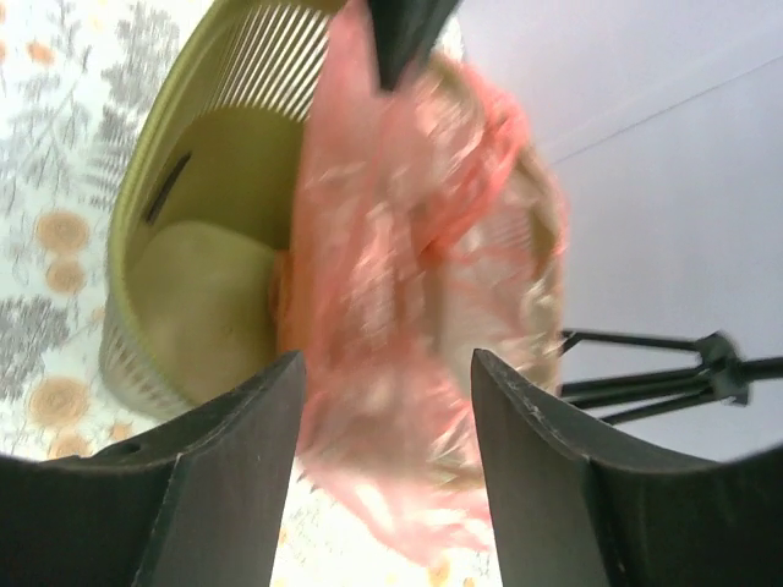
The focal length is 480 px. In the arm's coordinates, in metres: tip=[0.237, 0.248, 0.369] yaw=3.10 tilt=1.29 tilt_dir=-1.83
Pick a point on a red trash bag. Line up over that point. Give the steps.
Red trash bag: at (422, 259)
Spot straight below the gripper: (152, 429)
Offset right in the picture ≈ 0.111 m
Offset up in the picture ≈ 0.106 m
Picture right, in the arm's axes = (cos(yaw), sin(yaw)) = (cos(3.10), sin(3.10)) = (-0.999, 0.042)
Picture up, in the arm's axes = (-sin(yaw), cos(yaw)) = (-0.042, -0.999)
Move = offset right × picture right + offset up × picture up = 0.111 × (-0.999, 0.042) + 0.106 × (-0.042, -0.999) = (-0.115, -0.101) m
New position = tip + move = (0.237, 0.248) + (-0.115, -0.101) = (0.122, 0.147) m
Distance to move = √((-0.115)² + (-0.101)²) = 0.153 m
Lined up already (within 0.02 m)? 0.153 ≥ 0.02, so no
